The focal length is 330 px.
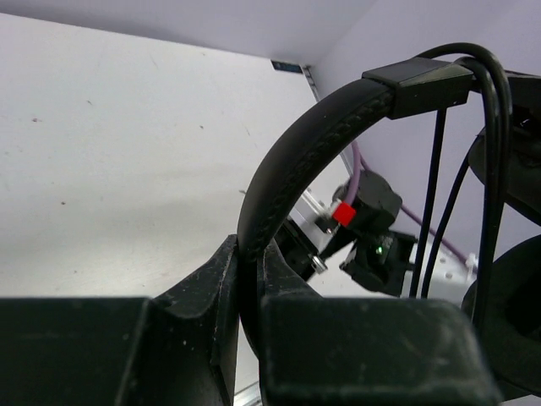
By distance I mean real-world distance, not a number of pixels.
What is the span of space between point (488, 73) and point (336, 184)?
0.751 m

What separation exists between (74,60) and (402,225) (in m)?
0.806

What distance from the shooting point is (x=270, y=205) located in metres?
0.106

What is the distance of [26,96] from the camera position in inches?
20.32

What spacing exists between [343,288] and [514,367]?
584 mm

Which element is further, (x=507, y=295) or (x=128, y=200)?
(x=128, y=200)

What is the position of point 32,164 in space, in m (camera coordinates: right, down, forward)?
(-0.342, -0.061, 0.485)

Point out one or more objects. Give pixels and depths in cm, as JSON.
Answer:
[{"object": "earcup", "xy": [516, 321], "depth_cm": 15.0}]

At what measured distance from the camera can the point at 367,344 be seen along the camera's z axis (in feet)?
0.099

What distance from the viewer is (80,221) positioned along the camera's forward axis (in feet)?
1.609

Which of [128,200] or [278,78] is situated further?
[278,78]

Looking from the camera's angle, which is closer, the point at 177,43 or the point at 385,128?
the point at 177,43

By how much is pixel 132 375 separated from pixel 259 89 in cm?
84.3

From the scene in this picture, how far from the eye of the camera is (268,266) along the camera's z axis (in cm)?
10.4

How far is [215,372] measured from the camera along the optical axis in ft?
0.219

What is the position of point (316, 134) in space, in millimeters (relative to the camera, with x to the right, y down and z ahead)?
(16, -22, 100)

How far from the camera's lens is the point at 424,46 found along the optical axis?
29.77 inches

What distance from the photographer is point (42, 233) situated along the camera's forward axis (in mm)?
458
